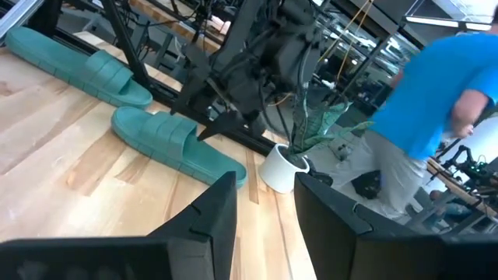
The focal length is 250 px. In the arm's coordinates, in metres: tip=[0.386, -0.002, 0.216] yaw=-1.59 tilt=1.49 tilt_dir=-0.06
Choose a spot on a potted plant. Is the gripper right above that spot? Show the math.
Potted plant: pixel (285, 162)
Going straight down, the gripper lands: below the image
Error right in the image ≈ 0.175 m
Error up in the image ≈ 0.382 m
Image right, in the arm's axes = (cos(yaw), sin(yaw)) = (cos(-1.59), sin(-1.59)) = (-0.019, -1.000)
Image up, in the arm's axes = (-sin(yaw), cos(yaw)) = (1.000, -0.019)
Move = error right · image right + error up · image up = 0.175 · (-0.019, -1.000) + 0.382 · (1.000, -0.019) = (0.379, -0.182) m
Goal = tip + move = (0.386, -0.002) + (0.379, -0.182) = (0.765, -0.184) m
Distance to move = √(0.379² + (-0.182)²) = 0.420 m
Lined up (within 0.02 m)? 0.420 ≥ 0.02, so no
